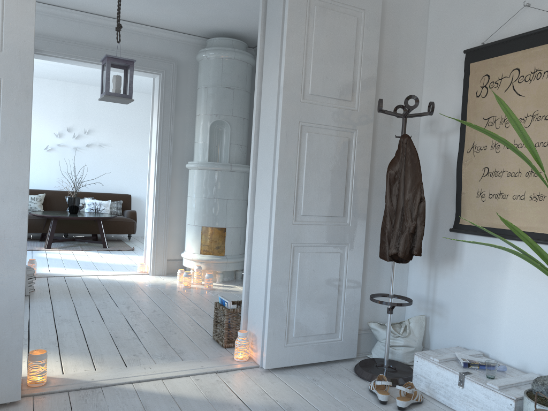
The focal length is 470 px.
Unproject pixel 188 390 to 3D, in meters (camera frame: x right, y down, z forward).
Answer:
(-0.45, 0.93, 2.49)

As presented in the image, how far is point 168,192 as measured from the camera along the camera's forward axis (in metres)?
5.55

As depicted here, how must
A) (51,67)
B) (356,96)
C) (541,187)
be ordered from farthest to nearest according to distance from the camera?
1. (51,67)
2. (356,96)
3. (541,187)

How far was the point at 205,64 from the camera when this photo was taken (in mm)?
5295

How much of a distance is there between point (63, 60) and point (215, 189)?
2.11m

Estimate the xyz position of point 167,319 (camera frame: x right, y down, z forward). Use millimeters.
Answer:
(-847, 837, 3765)

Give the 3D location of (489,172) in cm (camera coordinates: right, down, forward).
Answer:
(126, -25, 276)

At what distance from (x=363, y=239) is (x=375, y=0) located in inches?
59.1

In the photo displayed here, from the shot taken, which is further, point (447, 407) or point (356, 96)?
point (356, 96)

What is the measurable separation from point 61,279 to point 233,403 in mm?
3366

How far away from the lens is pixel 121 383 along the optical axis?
251 centimetres

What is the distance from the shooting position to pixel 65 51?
4943 mm

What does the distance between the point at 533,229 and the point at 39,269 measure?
5.04 m

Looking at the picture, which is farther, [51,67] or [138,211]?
[138,211]

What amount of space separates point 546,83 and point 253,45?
3925 mm

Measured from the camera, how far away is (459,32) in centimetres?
304

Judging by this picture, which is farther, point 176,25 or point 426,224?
point 176,25

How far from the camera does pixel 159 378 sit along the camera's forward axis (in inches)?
103

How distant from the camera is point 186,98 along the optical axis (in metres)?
5.62

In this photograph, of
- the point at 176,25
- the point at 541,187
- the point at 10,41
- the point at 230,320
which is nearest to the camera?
the point at 10,41

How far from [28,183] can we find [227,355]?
1598 mm

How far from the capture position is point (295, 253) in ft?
9.32

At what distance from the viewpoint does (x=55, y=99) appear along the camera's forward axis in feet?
28.1
